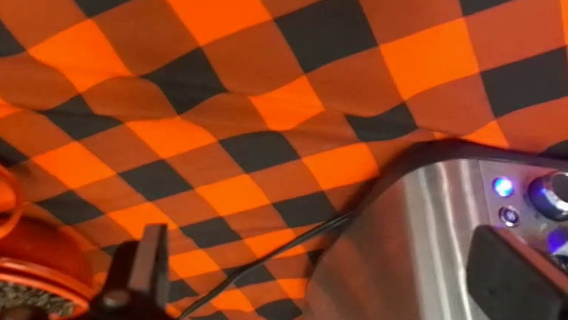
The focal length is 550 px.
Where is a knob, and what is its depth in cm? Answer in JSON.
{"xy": [556, 191], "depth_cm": 29.5}
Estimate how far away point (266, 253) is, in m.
0.461
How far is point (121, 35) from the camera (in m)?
0.282
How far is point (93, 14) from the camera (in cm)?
27.2
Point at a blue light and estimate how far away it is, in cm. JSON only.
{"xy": [502, 185], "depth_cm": 30.5}
